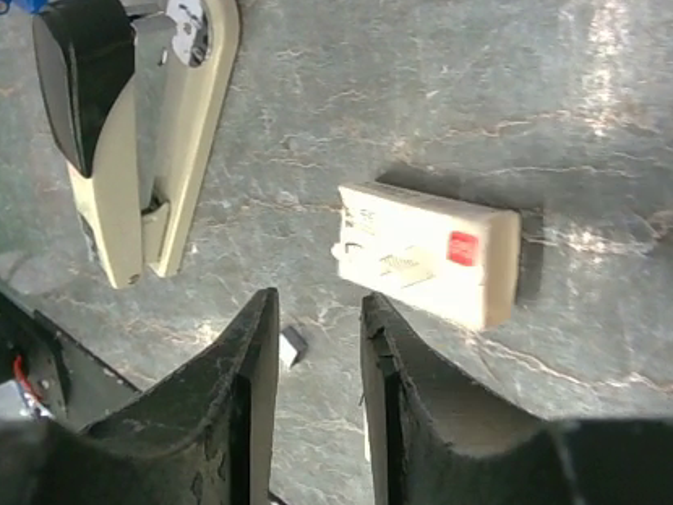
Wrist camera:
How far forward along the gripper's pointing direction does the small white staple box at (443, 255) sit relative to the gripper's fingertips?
About 0.023m.

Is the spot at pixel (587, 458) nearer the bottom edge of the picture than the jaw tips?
Yes.

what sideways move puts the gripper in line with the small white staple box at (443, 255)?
Right 0.034m.

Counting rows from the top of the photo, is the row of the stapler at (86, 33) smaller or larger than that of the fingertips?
Smaller.

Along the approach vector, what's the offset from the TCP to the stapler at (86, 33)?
About 0.092m.

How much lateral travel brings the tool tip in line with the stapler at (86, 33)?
Left 0.071m.

